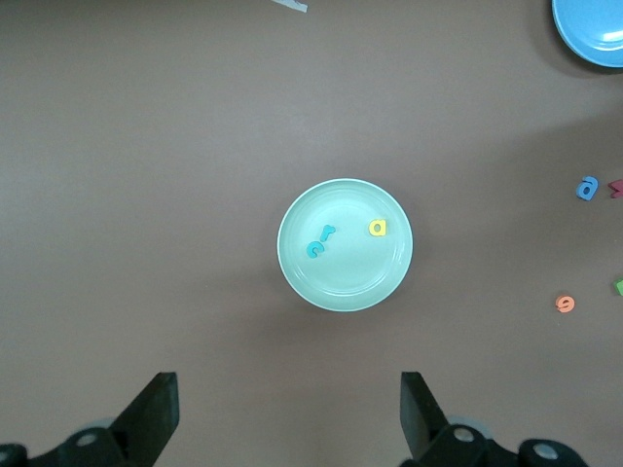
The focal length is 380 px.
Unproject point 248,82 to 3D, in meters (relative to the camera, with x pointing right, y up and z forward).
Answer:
(-0.095, 0.224, 0.541)

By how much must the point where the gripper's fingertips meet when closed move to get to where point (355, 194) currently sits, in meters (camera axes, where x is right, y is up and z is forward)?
(0.071, 0.126, 0.390)

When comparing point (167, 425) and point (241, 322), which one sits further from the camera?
point (241, 322)

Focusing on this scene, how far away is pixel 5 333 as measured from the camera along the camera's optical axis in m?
0.593

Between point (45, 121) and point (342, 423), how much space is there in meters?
0.652

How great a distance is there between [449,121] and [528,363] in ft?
1.330

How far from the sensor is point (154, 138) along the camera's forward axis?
0.552 metres

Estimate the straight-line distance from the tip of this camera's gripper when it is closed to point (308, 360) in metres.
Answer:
0.457

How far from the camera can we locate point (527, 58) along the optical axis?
53.9 cm

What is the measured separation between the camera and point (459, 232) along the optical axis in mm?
574

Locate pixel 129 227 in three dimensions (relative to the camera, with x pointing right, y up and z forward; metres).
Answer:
(-0.280, 0.016, 0.570)

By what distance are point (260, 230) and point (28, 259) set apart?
1.187 feet

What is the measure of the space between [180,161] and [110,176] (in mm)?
108

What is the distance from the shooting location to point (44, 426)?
0.614m

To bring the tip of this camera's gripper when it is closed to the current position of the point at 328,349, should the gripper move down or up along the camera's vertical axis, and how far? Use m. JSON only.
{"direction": "down", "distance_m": 0.116}

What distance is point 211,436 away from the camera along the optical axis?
2.029 ft

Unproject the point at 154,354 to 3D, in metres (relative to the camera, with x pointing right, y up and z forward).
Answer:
(-0.255, -0.186, 0.598)

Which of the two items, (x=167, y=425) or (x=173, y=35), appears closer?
(x=167, y=425)

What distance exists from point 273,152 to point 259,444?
1.554ft

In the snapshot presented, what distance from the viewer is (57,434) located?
0.616m

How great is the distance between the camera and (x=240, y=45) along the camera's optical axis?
0.534m

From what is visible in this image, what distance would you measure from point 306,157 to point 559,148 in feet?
1.237

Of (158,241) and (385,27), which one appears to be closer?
(385,27)

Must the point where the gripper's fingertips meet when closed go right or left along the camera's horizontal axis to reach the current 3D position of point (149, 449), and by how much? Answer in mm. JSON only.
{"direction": "left", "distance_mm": 44}

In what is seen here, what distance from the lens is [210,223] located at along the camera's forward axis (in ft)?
1.870
